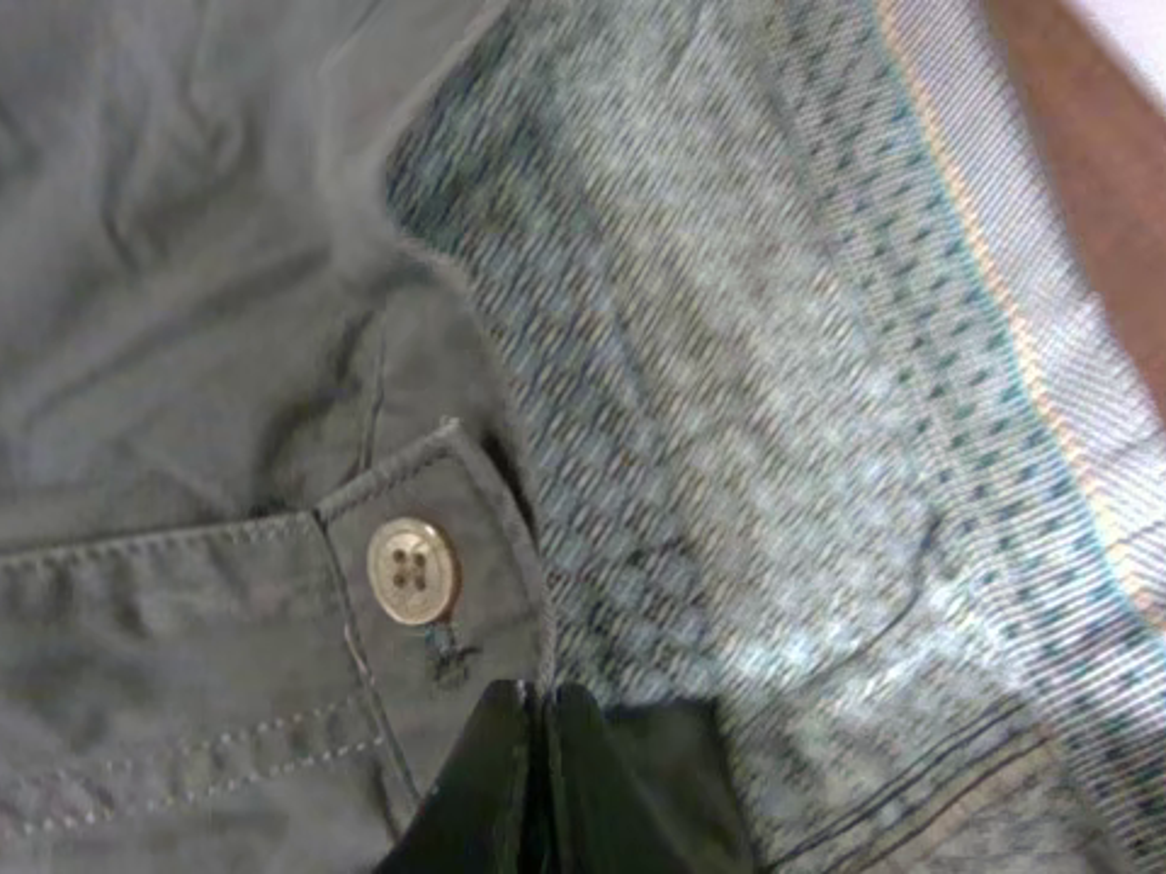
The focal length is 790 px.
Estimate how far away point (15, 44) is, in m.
0.152
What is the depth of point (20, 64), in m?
0.151
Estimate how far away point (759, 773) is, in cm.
13.9
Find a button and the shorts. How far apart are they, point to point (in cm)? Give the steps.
Button: pixel (411, 566), depth ~ 13.3 cm
Shorts: pixel (129, 365), depth ~ 14.0 cm
Difference in the image plane ~ 6.2 cm
Depth difference = 14.0 - 13.3 = 0.7 cm
Total distance = sqrt(difference in the image plane**2 + depth difference**2) = sqrt(6.2**2 + 0.7**2) = 6.2 cm
